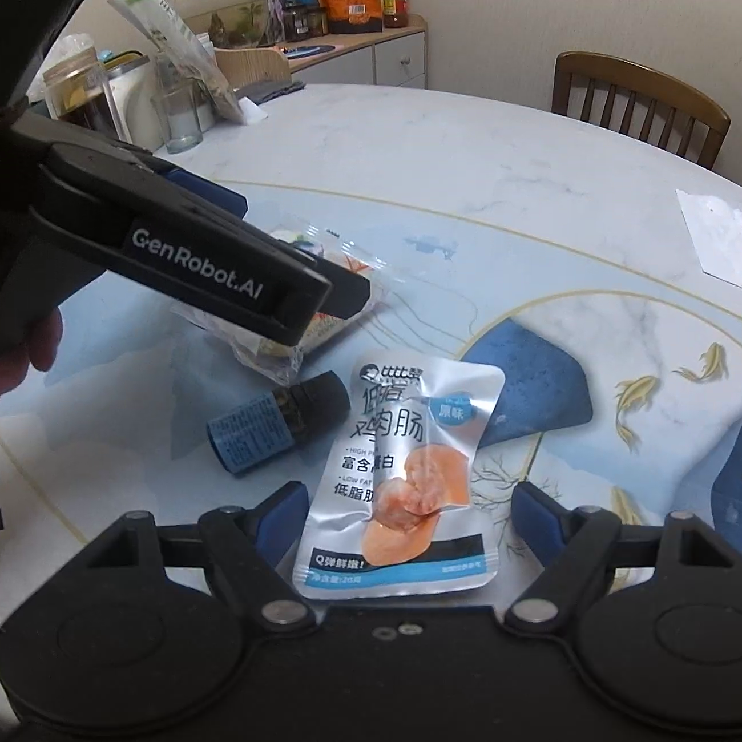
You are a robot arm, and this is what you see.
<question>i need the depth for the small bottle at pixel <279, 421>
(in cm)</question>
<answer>16.5 cm.</answer>
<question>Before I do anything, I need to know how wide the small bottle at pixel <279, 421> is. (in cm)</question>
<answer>2.4 cm.</answer>
